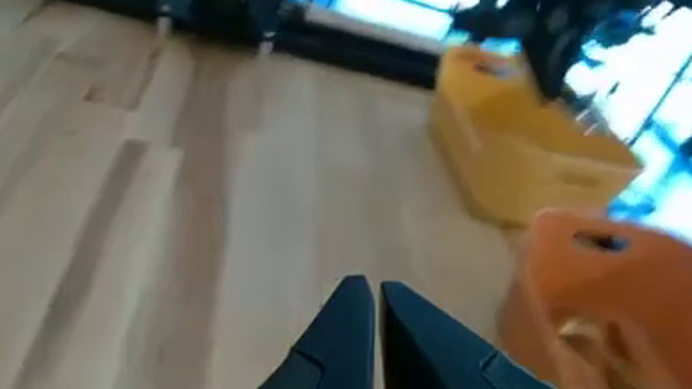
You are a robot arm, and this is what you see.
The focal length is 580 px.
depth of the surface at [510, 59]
approximately 612 mm
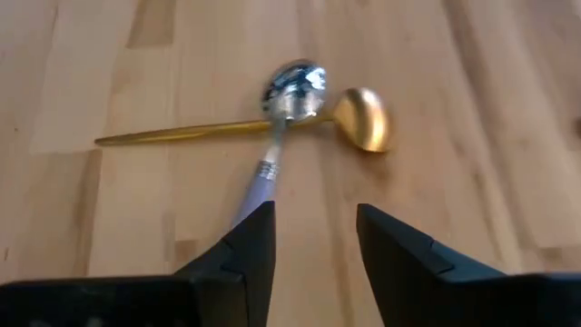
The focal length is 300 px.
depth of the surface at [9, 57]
approximately 191 mm
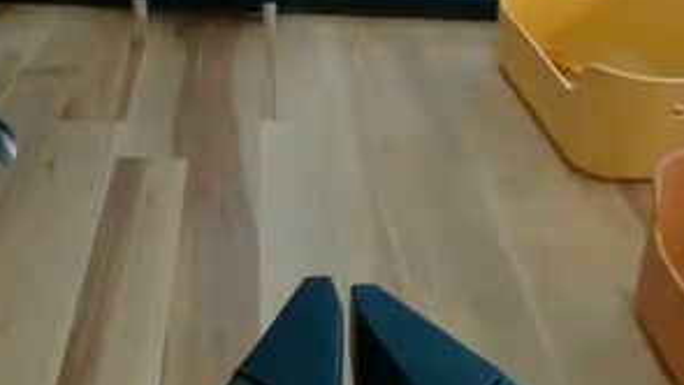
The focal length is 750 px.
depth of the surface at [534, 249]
approximately 422 mm
